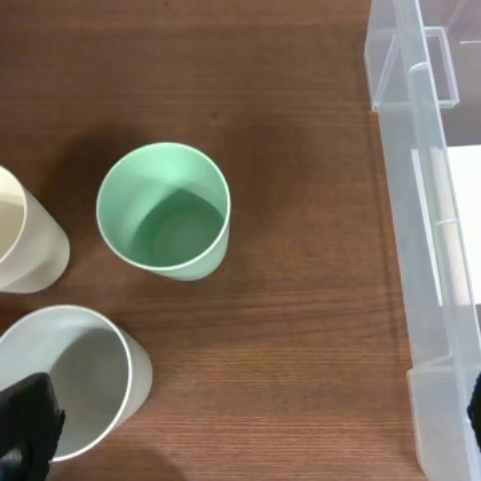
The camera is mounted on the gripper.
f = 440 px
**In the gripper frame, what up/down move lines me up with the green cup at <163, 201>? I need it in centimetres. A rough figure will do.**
4 cm down.

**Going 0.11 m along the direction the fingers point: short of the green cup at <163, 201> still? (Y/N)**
Y.

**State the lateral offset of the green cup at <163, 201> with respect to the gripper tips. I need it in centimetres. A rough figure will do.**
8 cm to the left.

